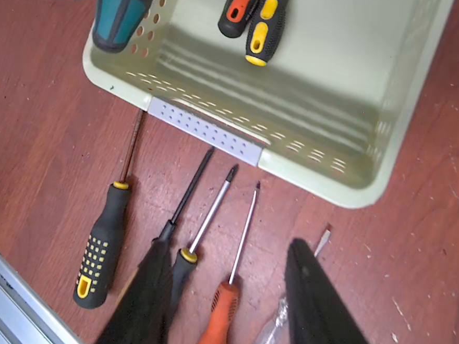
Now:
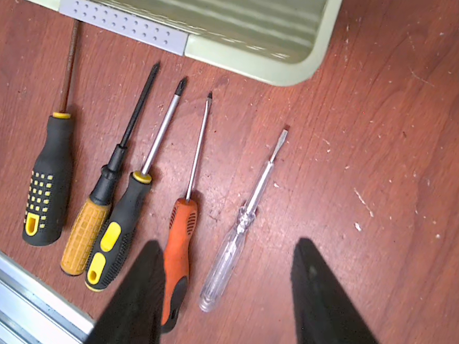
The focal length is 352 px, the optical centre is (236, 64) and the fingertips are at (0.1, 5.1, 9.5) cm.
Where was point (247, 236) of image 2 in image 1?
[284, 330]
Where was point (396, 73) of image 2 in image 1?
[437, 191]
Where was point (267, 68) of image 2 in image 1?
[333, 190]
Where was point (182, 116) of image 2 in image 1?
[231, 201]
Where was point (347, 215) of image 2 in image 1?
[385, 324]
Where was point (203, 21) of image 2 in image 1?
[262, 117]
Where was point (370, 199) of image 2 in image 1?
[408, 311]
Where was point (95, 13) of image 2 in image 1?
[179, 118]
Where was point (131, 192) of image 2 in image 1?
[177, 269]
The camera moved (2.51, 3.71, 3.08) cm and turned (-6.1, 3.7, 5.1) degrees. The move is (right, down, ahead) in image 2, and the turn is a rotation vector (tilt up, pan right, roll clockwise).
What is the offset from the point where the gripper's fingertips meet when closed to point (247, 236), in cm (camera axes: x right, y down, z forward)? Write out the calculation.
Match in image 1: (284, 330)
Lens distortion: small, but non-square pixels can throw off triangulation
Depth ~ 24.8 cm
Right of the camera ~ 0.7 cm
Down from the camera ~ 11.4 cm
Offset = (right, down, depth) - fingertips = (0.7, 11.4, 24.8) - (0.1, 5.1, 9.5) = (0.6, 6.3, 15.3) cm
Would closing now pinch that exact spot? no
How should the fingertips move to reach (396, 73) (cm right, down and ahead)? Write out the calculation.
Match in image 1: (437, 191)
Lens distortion: small, but non-square pixels can throw off triangulation
Depth ~ 22.5 cm
Right of the camera = (x - centre x) * depth / focal length = (396 - 236) * 22.5 / 352 = 10.2 cm
Down from the camera = (y - centre y) * depth / focal length = (73 - 64) * 22.5 / 352 = 0.6 cm
Offset = (right, down, depth) - fingertips = (10.2, 0.6, 22.5) - (0.1, 5.1, 9.5) = (10.1, -4.5, 13.0) cm
Would closing now pinch that exact spot? no
